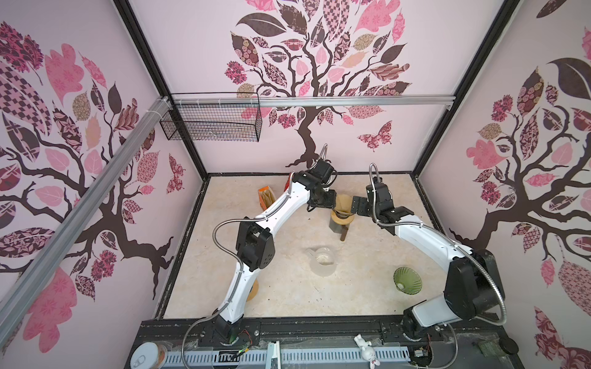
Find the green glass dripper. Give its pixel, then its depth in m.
(407, 280), 0.844 m
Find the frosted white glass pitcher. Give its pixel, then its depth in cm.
(323, 262), 91.6 cm
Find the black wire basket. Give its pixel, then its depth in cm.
(200, 117), 96.3 cm
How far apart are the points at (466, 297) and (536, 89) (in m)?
0.649
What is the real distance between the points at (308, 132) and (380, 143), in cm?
38.6
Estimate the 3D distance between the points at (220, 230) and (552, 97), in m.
0.944
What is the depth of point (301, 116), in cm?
103.0
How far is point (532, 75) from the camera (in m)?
0.657
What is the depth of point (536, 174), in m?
0.644
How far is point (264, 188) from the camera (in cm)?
102.8
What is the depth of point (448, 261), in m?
0.475
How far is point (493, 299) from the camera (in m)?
0.448
